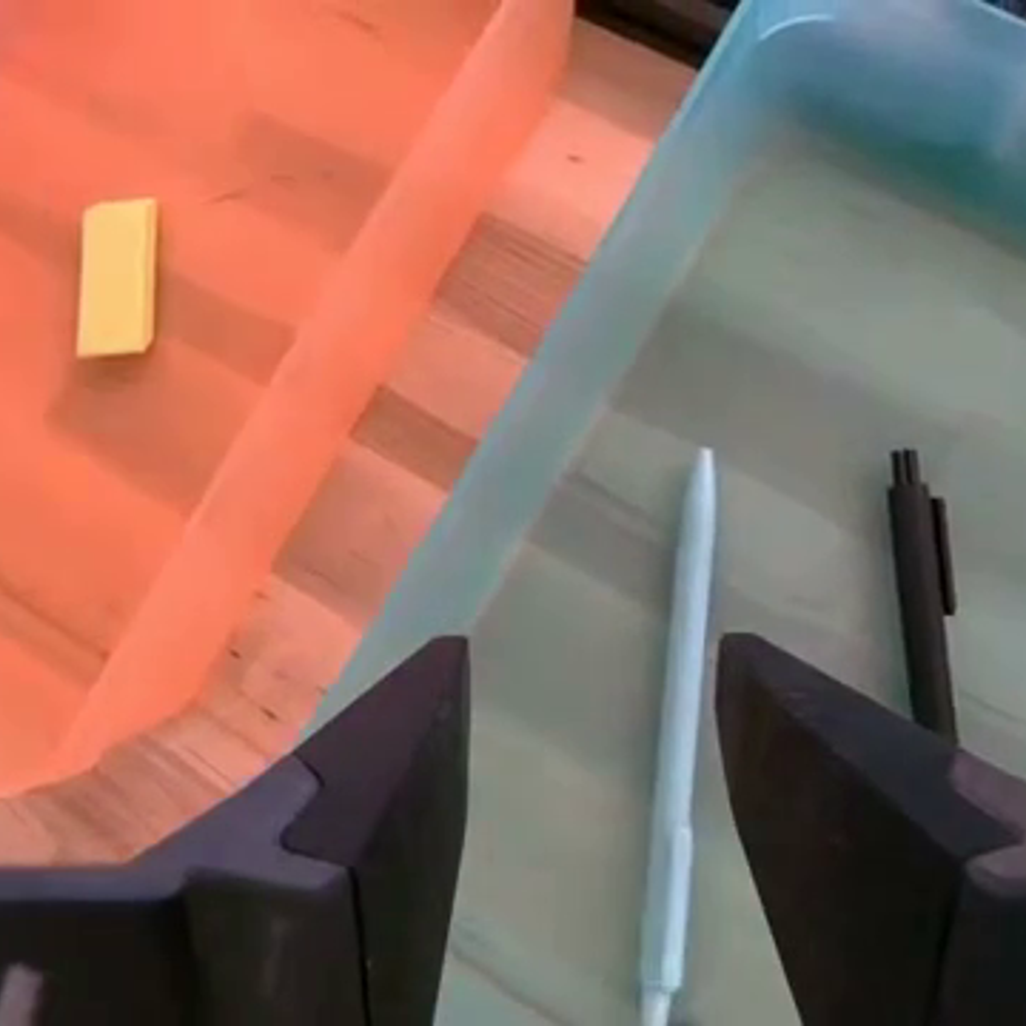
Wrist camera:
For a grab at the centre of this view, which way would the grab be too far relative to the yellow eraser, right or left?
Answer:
right
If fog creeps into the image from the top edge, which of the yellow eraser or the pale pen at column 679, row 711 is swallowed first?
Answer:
the yellow eraser
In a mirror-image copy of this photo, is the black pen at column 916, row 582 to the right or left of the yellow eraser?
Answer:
left
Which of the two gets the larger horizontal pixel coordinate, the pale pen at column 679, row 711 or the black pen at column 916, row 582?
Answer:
the black pen
